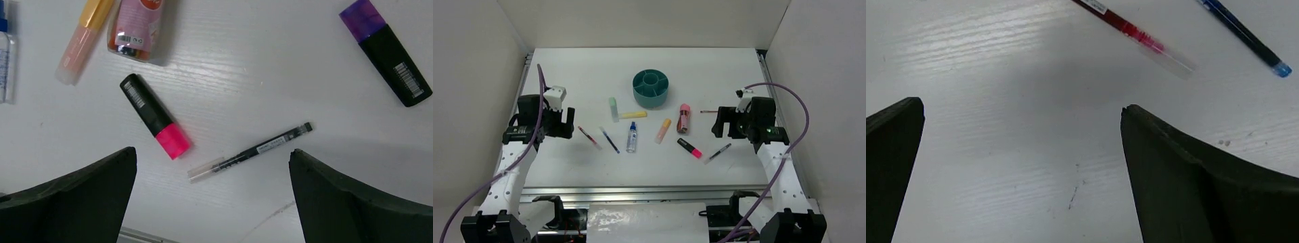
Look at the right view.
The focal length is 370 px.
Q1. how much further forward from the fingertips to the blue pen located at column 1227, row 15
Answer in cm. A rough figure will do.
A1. 13 cm

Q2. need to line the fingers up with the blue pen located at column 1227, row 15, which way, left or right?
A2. right

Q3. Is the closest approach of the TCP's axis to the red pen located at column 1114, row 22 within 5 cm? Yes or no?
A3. no

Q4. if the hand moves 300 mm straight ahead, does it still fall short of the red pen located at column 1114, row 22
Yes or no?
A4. no

